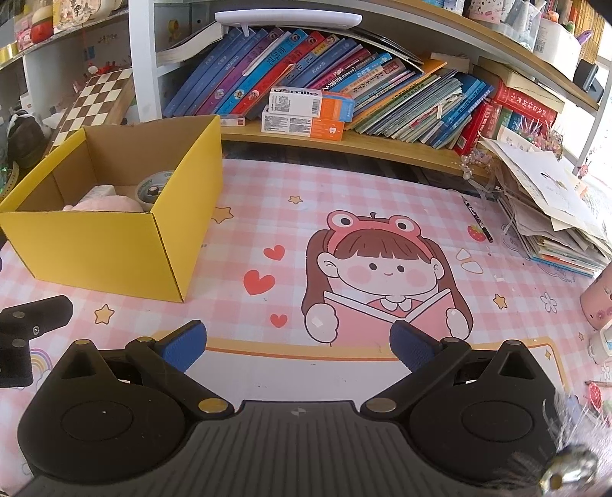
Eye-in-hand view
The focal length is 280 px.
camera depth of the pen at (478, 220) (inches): 17.0
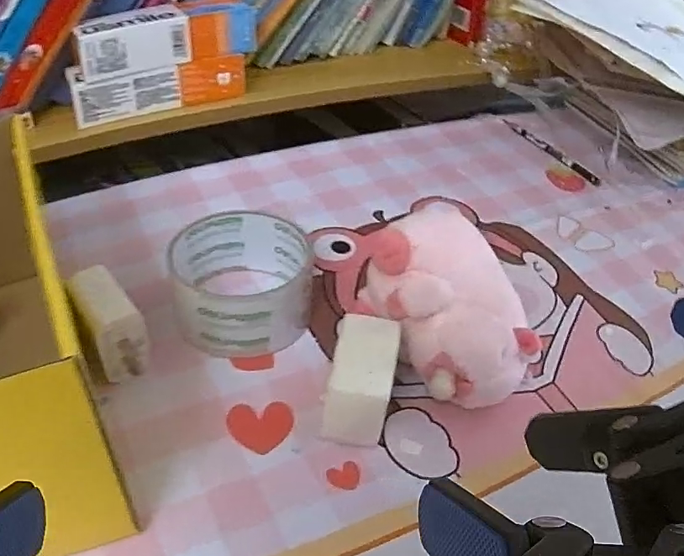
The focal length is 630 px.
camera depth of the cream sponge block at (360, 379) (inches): 11.3
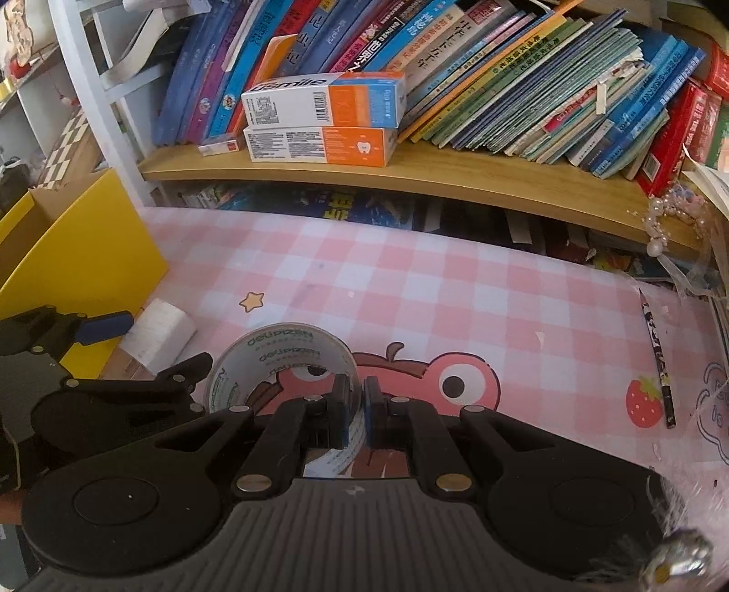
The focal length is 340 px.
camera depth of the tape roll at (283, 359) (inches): 7.3
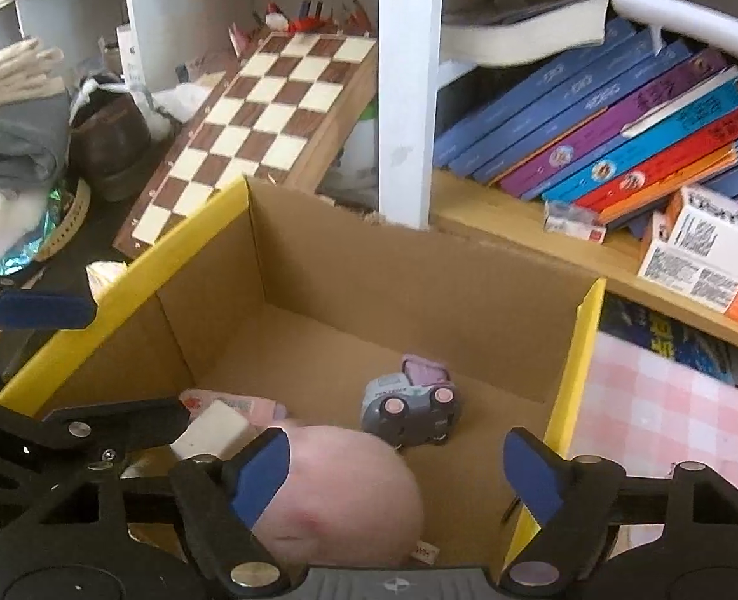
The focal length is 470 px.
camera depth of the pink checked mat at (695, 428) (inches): 11.4
